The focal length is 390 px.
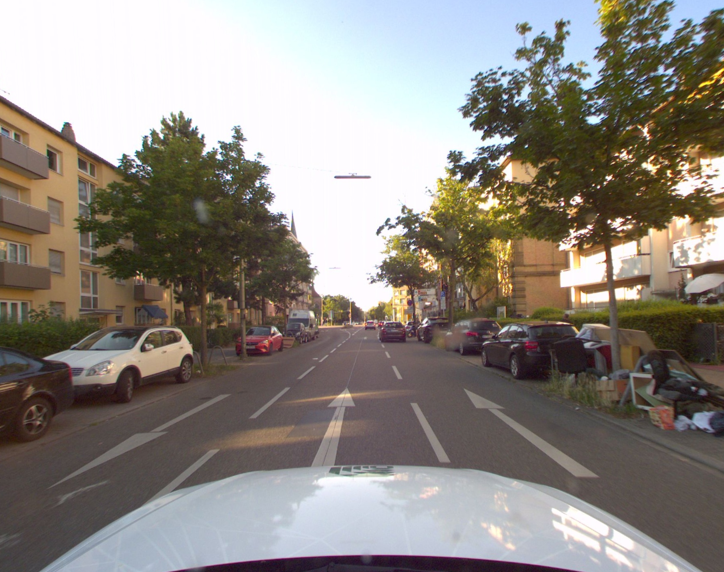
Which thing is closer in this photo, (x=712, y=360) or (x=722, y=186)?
(x=722, y=186)

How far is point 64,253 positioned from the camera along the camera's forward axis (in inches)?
855

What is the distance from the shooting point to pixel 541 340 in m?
9.42

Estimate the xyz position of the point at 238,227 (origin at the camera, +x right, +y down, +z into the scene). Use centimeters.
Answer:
(-355, -163, 1142)

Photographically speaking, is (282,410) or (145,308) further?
(145,308)

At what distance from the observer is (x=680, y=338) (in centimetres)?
1160

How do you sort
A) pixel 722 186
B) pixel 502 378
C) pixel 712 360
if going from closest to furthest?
pixel 722 186 < pixel 502 378 < pixel 712 360

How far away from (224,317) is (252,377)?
2882 cm

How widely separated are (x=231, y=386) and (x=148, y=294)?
2188 cm

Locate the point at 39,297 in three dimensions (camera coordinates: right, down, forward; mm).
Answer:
(-16452, 642, 19798)

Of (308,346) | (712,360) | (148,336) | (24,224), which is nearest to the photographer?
(148,336)

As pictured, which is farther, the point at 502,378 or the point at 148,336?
the point at 502,378

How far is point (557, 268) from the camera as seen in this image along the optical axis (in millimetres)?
35170

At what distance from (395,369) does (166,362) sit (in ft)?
21.2

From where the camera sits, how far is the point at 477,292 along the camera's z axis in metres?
34.8

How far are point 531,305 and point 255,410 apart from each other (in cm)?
3276

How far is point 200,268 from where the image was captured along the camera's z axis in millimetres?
13274

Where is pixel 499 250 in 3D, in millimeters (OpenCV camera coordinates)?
(11946, -2973, 34882)

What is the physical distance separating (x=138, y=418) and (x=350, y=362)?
27.0ft

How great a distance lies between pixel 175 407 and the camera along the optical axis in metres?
7.54

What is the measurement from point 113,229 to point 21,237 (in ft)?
38.7

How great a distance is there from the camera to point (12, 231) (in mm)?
18659

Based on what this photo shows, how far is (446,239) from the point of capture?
69.8 ft
